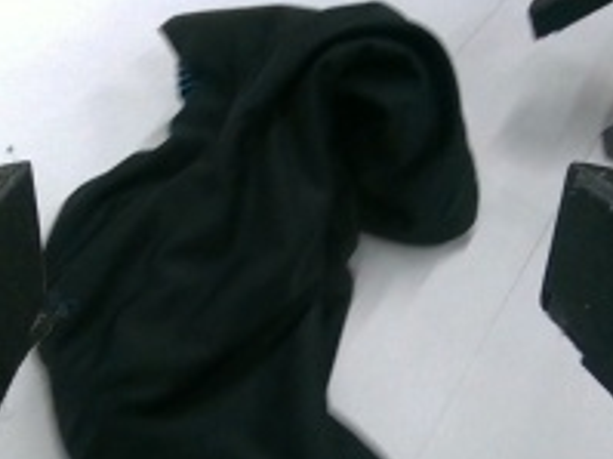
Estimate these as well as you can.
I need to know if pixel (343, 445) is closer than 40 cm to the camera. yes
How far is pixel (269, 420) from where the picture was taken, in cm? 23.6 cm
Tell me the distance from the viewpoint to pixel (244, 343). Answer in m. 0.253 m
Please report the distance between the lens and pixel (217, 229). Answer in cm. 27.8 cm
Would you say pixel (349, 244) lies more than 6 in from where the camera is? yes
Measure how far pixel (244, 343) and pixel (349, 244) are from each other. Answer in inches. 2.9 in
